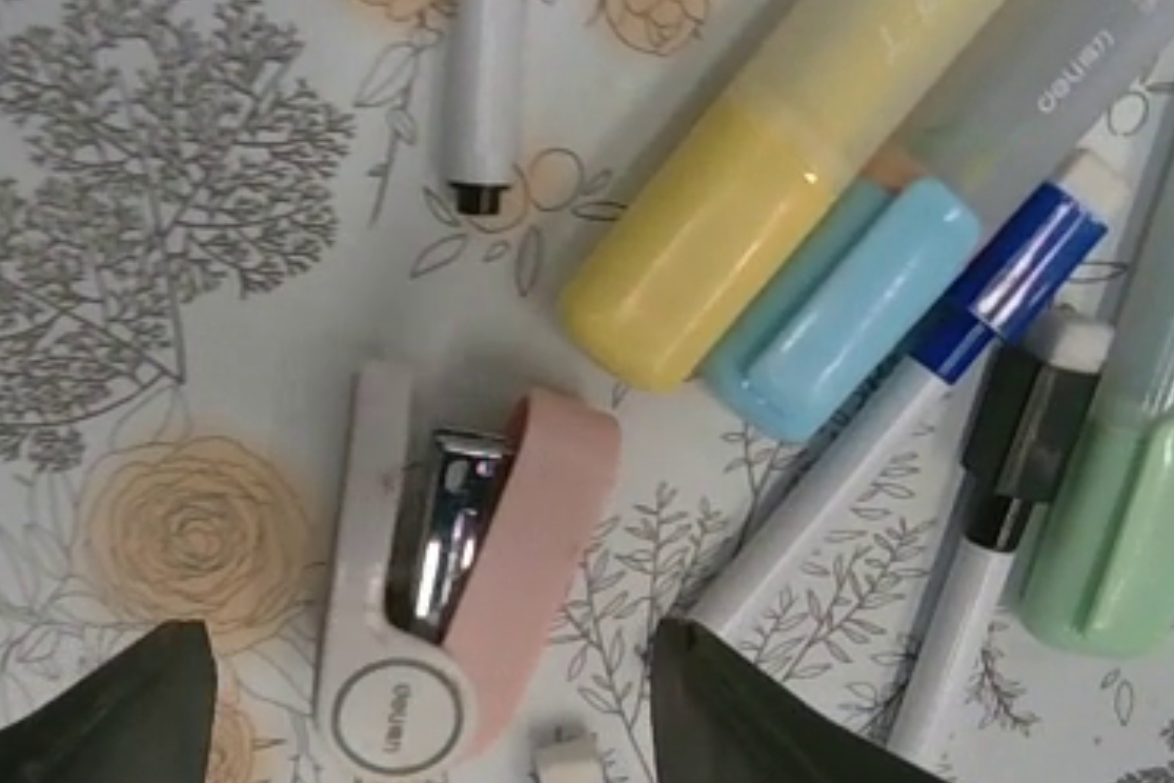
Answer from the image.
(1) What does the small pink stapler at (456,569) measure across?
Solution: About 36 mm.
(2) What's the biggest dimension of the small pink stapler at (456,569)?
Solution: About 57 mm.
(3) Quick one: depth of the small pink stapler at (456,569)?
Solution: About 195 mm.
